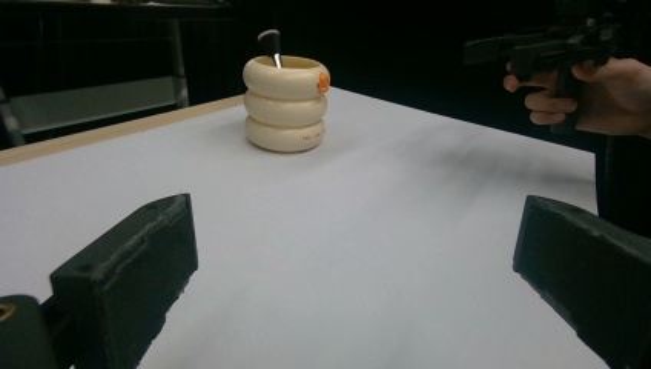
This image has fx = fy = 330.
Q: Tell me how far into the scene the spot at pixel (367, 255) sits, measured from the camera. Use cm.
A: 26.2 cm
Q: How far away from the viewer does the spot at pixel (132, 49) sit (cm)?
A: 167.0 cm
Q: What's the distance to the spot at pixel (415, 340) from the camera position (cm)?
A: 20.0 cm
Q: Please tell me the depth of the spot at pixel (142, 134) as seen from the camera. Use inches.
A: 16.4 in
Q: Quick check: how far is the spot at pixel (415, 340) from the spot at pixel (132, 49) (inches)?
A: 76.8 in
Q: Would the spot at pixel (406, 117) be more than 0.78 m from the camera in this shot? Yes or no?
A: No
